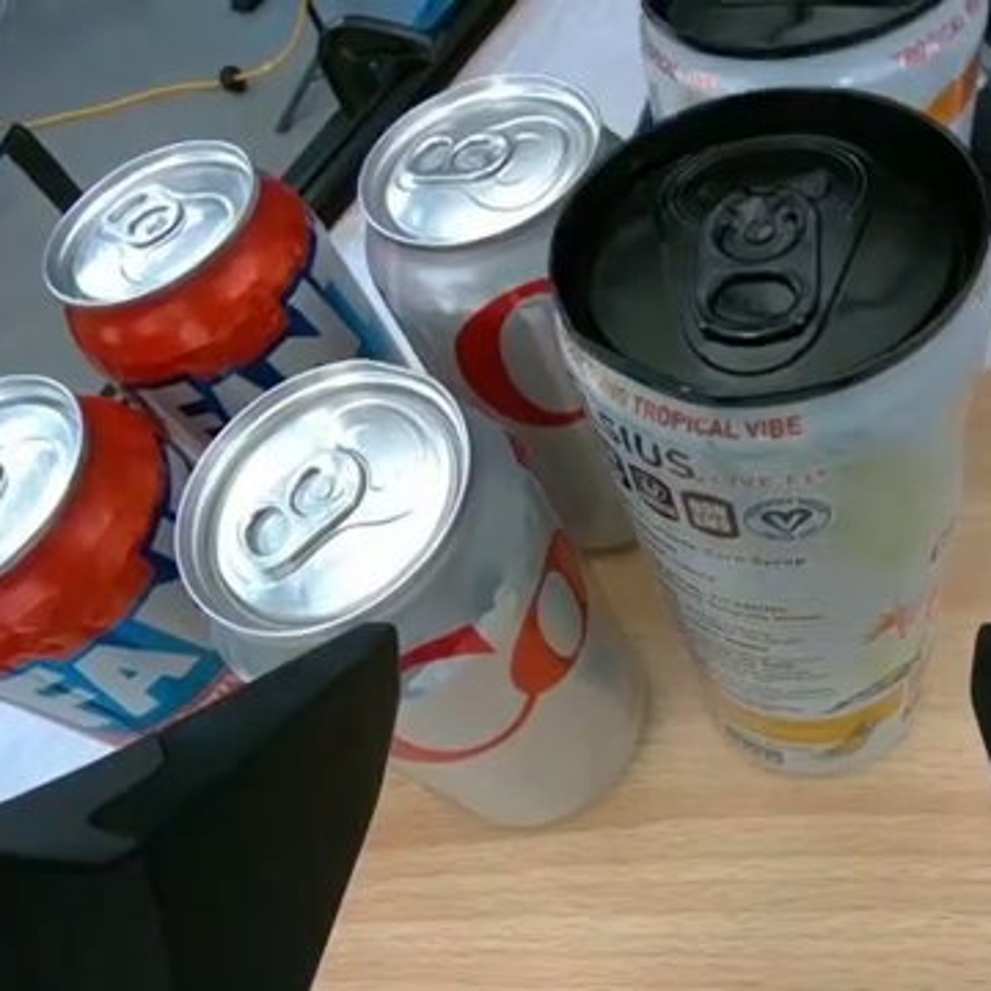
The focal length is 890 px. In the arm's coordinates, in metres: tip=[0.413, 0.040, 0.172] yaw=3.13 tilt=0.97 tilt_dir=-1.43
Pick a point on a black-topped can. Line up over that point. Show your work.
Black-topped can: at (783, 444)
Spot straight below the gripper: (753, 880)
Error right in the picture ≈ 0.015 m
Error up in the picture ≈ 0.018 m
Picture right, in the arm's axes = (cos(yaw), sin(yaw)) = (cos(3.13), sin(3.13)) = (-1.000, 0.012)
Picture up, in the arm's axes = (-sin(yaw), cos(yaw)) = (-0.012, -1.000)
Move = error right × picture right + error up × picture up = 0.015 × (-1.000, 0.012) + 0.018 × (-0.012, -1.000) = (-0.015, -0.018) m
Goal = tip + move = (0.413, 0.040) + (-0.015, -0.018) = (0.398, 0.022) m
Distance to move = √((-0.015)² + (-0.018)²) = 0.023 m
Lined up before moving (within 0.02 m)? 0.023 ≥ 0.02, so no
